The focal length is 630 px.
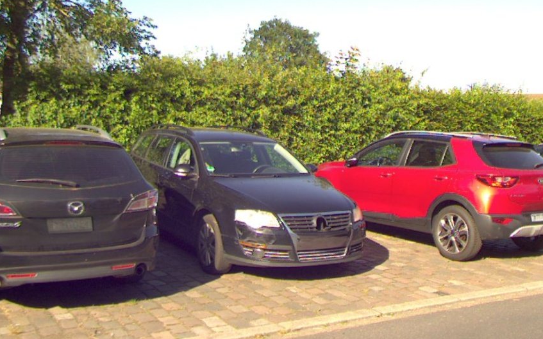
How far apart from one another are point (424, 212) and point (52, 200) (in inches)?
194

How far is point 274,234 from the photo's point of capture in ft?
20.7

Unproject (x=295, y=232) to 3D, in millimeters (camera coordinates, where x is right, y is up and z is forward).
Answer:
(236, -606, 6376)

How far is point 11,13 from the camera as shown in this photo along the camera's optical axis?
11680mm

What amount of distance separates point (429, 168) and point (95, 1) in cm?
752

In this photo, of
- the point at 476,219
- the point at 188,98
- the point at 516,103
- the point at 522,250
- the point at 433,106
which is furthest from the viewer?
the point at 516,103

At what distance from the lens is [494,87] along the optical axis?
17394mm

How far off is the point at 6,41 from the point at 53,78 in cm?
171

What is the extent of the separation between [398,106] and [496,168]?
24.8 ft

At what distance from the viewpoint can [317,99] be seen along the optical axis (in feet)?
45.6

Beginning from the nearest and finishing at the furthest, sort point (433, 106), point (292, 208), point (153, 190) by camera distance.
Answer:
point (153, 190) < point (292, 208) < point (433, 106)

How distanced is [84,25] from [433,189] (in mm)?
6295

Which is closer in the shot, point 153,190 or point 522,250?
point 153,190

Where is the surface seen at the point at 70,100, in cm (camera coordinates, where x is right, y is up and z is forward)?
(-358, 118, 1109)

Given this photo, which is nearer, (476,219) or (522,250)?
(476,219)

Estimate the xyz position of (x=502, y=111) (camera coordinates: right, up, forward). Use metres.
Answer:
(6.42, 1.57, 17.60)

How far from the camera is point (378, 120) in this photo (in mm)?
14565

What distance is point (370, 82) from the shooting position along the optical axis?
14.8m

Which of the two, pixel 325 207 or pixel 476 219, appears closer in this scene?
pixel 325 207

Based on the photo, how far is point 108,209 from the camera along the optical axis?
17.5ft

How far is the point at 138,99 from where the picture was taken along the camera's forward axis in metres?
11.6

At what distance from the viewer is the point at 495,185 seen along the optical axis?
7.53 m

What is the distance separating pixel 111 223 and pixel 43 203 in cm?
56
